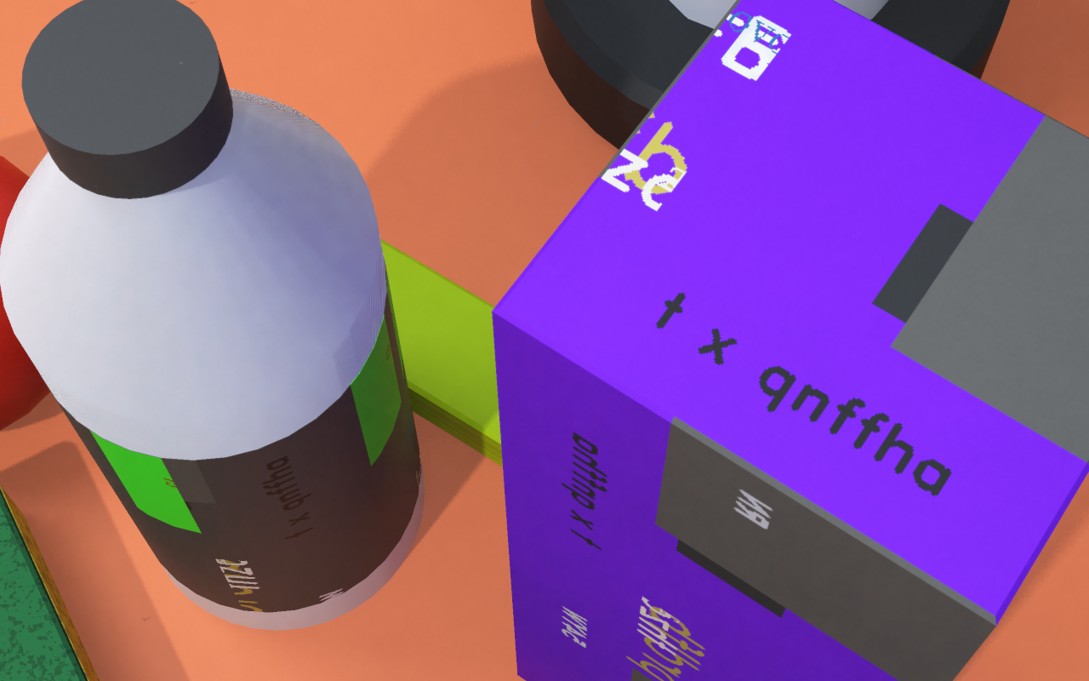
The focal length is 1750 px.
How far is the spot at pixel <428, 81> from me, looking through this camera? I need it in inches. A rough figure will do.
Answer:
19
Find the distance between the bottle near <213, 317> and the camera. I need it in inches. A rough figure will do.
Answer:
12
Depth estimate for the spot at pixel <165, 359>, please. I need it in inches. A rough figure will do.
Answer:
12
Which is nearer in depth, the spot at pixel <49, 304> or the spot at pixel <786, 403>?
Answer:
spot at pixel <786, 403>
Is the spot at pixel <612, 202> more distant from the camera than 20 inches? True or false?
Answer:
False.
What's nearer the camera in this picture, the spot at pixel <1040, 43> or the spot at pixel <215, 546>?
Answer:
spot at pixel <215, 546>
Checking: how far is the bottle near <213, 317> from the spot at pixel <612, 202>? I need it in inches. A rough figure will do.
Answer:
3
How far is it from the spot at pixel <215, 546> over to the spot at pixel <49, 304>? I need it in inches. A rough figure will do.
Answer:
3
